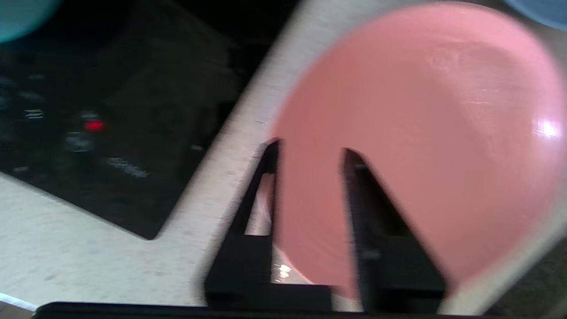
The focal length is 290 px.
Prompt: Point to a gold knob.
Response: I can't tell, because I don't see any gold knob.

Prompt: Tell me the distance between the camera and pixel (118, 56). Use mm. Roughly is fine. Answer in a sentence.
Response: The range from the camera to pixel (118, 56) is 169 millimetres.

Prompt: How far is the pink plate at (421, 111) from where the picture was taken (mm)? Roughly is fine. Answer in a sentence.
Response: The depth at the pink plate at (421, 111) is 195 millimetres.

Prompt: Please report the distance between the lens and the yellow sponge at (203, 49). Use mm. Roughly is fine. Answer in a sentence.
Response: I can't see the yellow sponge here.

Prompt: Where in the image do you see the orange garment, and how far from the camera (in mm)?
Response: This photo doesn't show any orange garment.

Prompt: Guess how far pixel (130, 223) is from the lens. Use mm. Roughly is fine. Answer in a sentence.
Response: The z-distance from the camera to pixel (130, 223) is 199 millimetres.

